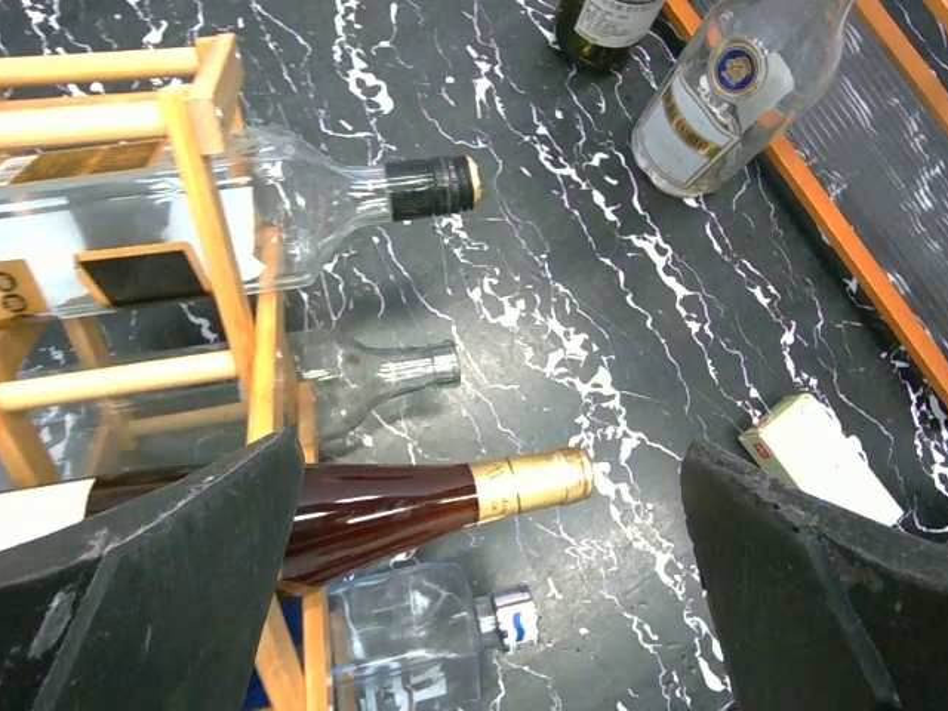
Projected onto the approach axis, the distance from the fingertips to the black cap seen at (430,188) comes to 7.3 inches.
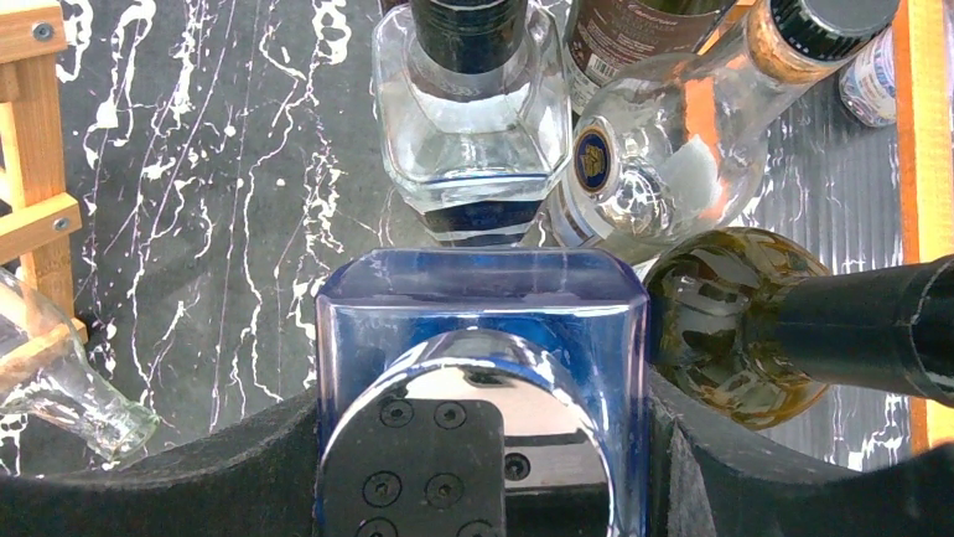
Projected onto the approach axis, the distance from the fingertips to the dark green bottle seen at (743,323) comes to 0.7 inches.
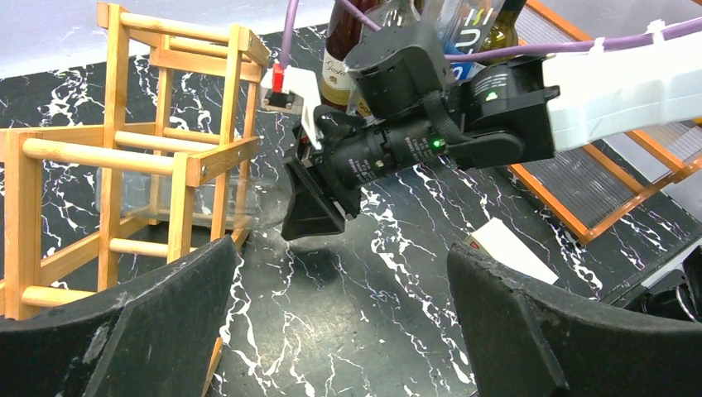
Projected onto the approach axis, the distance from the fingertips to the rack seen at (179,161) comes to 3.4 inches.
